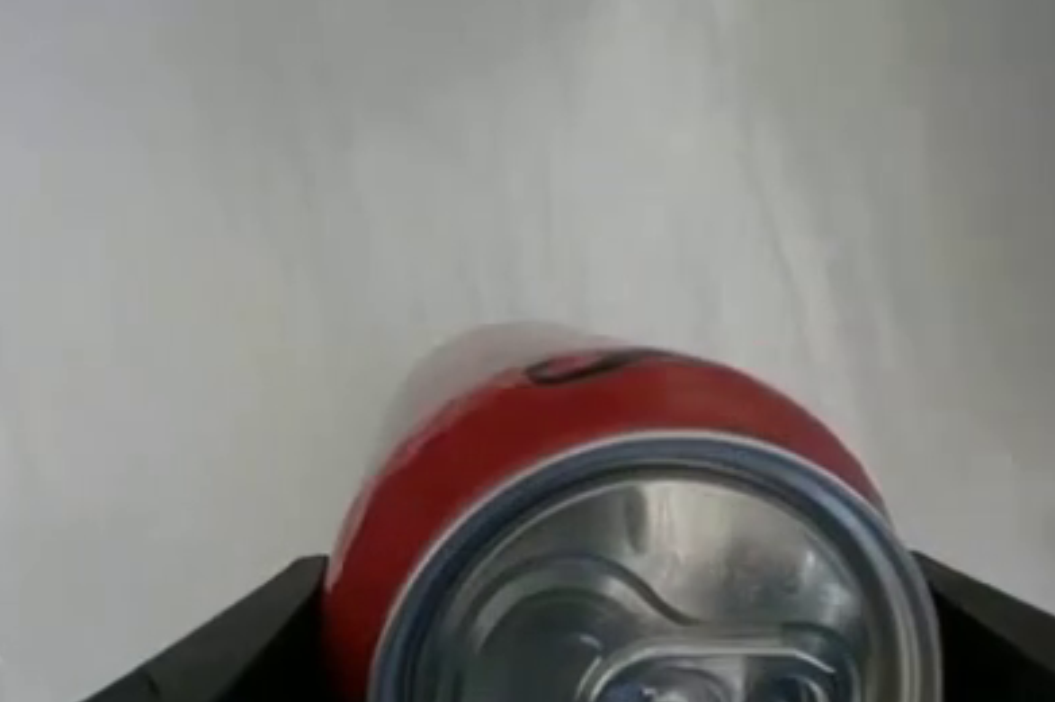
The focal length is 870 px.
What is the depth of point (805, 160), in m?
0.30
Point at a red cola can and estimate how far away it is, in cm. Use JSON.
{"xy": [635, 635], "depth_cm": 7.9}
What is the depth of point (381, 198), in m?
0.30
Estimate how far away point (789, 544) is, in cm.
7.9
